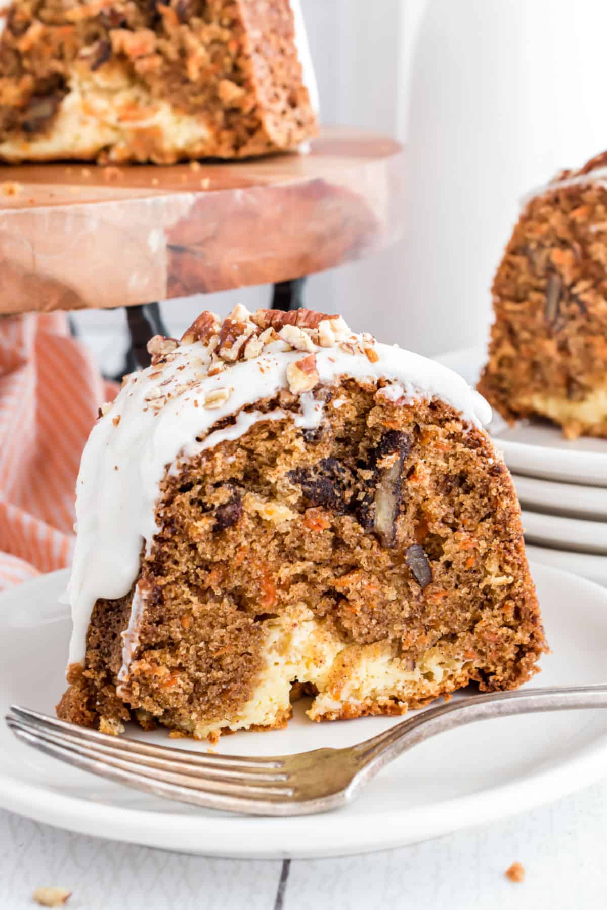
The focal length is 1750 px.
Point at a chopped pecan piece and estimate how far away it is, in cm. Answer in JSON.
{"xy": [384, 486], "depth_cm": 37.3}
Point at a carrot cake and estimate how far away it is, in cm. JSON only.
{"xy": [290, 536], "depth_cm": 37.0}
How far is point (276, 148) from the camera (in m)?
0.552
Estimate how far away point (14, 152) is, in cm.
54.9
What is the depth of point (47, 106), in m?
0.545
